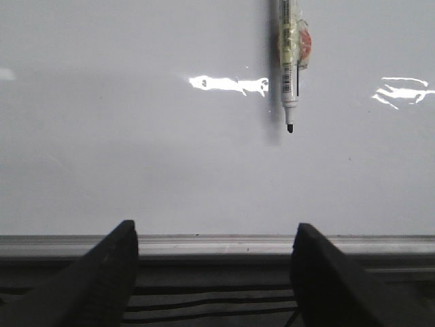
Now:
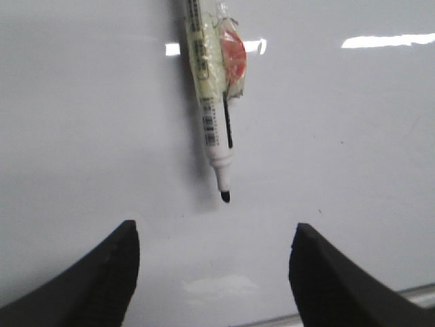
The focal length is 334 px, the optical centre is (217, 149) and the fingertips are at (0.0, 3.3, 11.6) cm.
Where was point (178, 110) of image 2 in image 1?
[264, 75]
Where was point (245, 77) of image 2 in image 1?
[308, 59]
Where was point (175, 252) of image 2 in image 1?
[248, 168]
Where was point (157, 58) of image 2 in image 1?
[256, 42]
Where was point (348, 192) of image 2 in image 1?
[372, 148]
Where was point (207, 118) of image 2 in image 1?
[285, 75]
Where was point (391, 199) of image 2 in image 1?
[403, 159]
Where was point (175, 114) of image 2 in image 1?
[262, 77]
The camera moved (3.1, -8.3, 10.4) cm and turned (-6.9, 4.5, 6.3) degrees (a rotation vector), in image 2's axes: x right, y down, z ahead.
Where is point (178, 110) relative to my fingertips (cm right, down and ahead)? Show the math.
Match in image 1: (264, 75)
Lens distortion: small
Without the rotation = (264, 75) rotated by (6.9, -4.5, -6.3) degrees = (228, 29)
Disparity in y = 29 - 110 = -81 px
Pixels from centre = 29 - 149 = -120 px
Depth = (focal length * move down - pixels from centre * move ahead) / disparity = (334 * (-8.3) - (-120) * 10.4) / (-81) = (-2772.2 - (-1248)) / (-81) = -1524.2 / (-81) = 18.8 cm
Right of the camera = (x - centre x) * depth / focal length = (178 - 217) * 18.8 / 334 = -2.2 cm
Down from the camera = (y - centre y) * depth / focal length = (110 - 149) * 18.8 / 334 = -2.2 cm
From the fingertips = (right, down, depth) - fingertips = (-2.2, -2.2, 18.8) - (0.0, 3.3, 11.6) = (-2.2, -5.5, 7.2) cm
Would the fingertips close on that exact spot? no
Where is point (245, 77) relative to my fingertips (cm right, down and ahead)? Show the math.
Match in image 1: (308, 59)
Lens distortion: small
Without the rotation = (308, 59) rotated by (6.9, -4.5, -6.3) degrees = (271, 8)
Disparity in y = 8 - 77 = -69 px
Pixels from centre = 8 - 149 = -141 px
Depth = (focal length * move down - pixels from centre * move ahead) / disparity = (334 * (-8.3) - (-141) * 10.4) / (-69) = (-2772.2 - (-1466.4)) / (-69) = -1305.8 / (-69) = 18.9 cm
Right of the camera = (x - centre x) * depth / focal length = (245 - 217) * 18.9 / 334 = 1.6 cm
Down from the camera = (y - centre y) * depth / focal length = (77 - 149) * 18.9 / 334 = -4.1 cm
From the fingertips = (right, down, depth) - fingertips = (1.6, -4.1, 18.9) - (0.0, 3.3, 11.6) = (1.6, -7.4, 7.3) cm
Would the fingertips close on that exact spot? no
